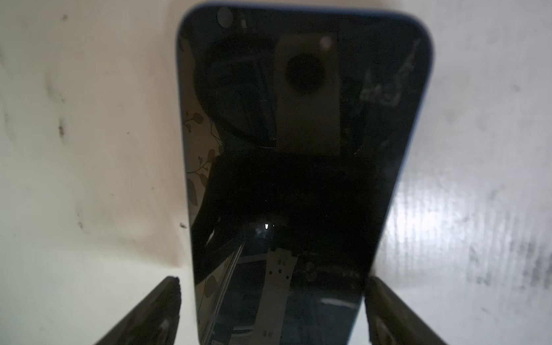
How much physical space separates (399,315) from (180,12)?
11.5cm

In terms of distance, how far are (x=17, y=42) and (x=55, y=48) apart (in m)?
0.014

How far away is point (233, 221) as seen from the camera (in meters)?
0.087

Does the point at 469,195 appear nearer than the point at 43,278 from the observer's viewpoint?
Yes

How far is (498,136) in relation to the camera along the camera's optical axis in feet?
0.236

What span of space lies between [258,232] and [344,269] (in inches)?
1.43

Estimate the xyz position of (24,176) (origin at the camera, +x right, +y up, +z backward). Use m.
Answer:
(-0.113, -0.001, -0.097)

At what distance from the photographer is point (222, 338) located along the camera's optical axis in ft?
0.364

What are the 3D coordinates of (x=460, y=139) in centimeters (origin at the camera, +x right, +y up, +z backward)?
(6.1, 1.0, -7.3)

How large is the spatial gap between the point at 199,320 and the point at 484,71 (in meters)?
0.144

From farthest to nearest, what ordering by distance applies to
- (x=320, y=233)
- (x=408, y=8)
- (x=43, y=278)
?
(x=43, y=278) → (x=320, y=233) → (x=408, y=8)

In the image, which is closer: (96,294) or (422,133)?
(422,133)

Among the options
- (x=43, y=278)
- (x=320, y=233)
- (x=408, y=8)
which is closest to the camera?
(x=408, y=8)

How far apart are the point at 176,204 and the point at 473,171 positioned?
0.368 feet

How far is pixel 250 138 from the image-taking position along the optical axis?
0.074m

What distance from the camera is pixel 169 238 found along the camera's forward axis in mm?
101

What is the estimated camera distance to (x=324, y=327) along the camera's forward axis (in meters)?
0.101

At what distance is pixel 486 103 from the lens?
69 millimetres

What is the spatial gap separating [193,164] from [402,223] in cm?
8.2

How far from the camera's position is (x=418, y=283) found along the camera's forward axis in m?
0.096

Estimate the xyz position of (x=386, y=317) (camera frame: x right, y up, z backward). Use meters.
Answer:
(0.038, -0.047, -0.079)

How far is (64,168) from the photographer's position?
93 millimetres

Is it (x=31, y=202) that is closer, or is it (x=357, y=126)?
(x=357, y=126)
